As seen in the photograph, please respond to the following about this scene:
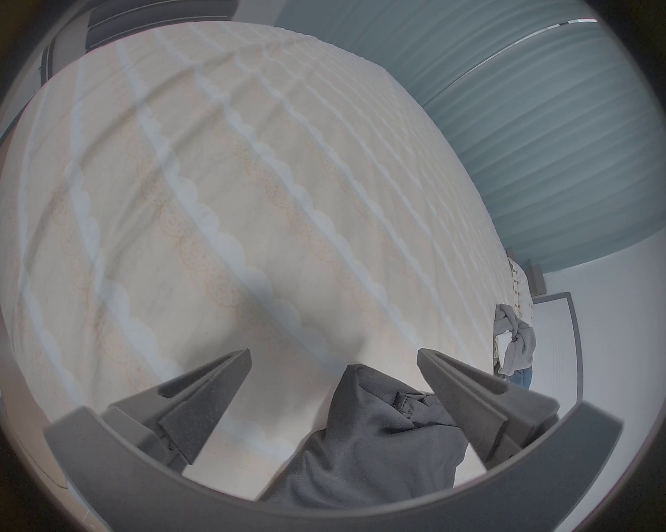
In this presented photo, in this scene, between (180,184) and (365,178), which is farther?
(365,178)

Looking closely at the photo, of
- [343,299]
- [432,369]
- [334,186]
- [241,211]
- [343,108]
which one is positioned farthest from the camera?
[343,108]

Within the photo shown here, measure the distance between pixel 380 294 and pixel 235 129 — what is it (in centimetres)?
20.9

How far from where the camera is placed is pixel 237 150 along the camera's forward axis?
125mm

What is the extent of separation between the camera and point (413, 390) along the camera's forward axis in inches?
5.90

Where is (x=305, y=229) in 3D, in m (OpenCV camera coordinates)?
(-0.021, -0.031, 0.144)

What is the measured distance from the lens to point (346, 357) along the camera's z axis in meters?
0.135

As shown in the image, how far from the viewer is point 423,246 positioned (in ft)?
0.780

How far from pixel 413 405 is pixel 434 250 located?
8.40 inches

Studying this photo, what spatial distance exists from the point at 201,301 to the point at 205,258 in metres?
0.027

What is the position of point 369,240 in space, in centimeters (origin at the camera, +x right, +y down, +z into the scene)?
(3.9, -2.7, 18.1)

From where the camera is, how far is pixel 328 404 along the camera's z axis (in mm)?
116

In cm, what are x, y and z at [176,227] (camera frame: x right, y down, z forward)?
(-9.9, -2.5, 9.1)

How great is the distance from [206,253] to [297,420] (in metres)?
0.128

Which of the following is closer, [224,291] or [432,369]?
[432,369]

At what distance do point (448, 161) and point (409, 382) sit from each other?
2.415ft

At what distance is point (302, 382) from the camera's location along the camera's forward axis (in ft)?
0.366

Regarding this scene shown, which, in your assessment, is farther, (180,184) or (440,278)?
(440,278)

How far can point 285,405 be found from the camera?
3.95 inches

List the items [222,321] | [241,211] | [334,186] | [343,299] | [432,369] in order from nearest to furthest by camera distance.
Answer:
[432,369] → [222,321] → [241,211] → [343,299] → [334,186]

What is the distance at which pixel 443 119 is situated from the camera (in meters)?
0.872

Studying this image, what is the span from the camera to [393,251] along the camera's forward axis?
19.7 cm
